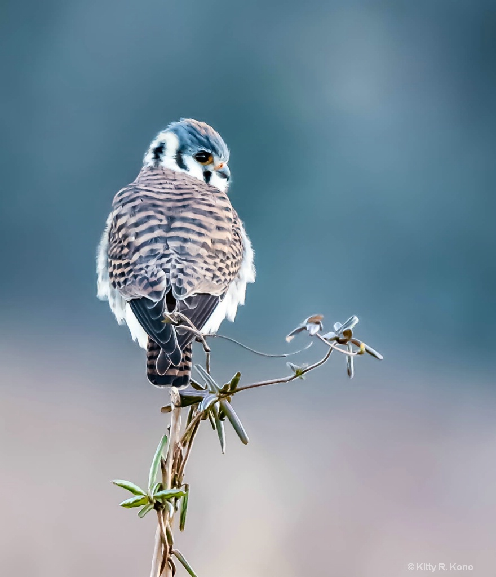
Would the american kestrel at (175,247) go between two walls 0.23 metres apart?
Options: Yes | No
Yes
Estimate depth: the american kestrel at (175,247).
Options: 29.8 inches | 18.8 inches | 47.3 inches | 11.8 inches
29.8 inches
